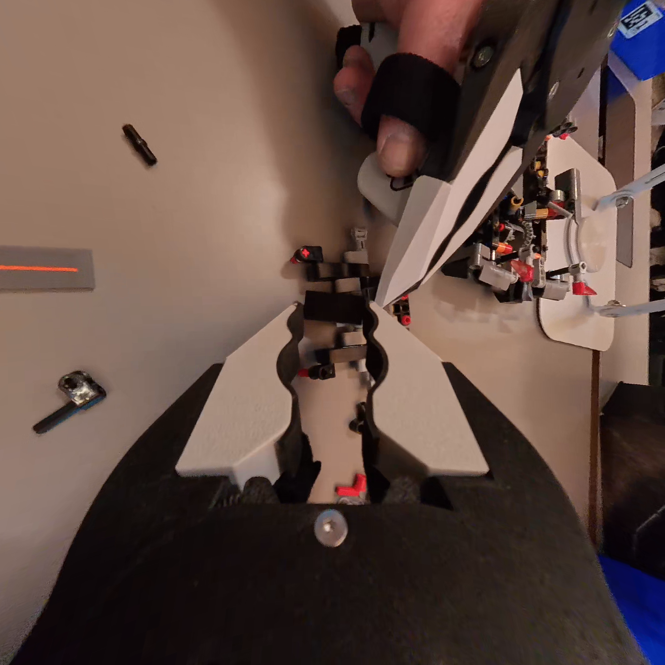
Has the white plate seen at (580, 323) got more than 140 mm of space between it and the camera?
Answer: yes
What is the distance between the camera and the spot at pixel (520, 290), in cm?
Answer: about 21.5 cm
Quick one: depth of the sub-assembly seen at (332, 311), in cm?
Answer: about 15.2 cm
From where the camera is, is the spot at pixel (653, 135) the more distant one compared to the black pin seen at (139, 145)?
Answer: yes
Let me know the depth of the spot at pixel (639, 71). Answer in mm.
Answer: about 411 mm
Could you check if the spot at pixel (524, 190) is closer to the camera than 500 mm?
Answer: yes
